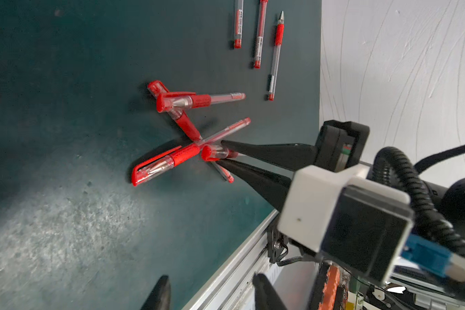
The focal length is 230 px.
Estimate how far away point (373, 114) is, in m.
0.602
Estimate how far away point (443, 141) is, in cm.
53.5
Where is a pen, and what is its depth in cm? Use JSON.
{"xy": [280, 23], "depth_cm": 36.3}
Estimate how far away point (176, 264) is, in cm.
22.2
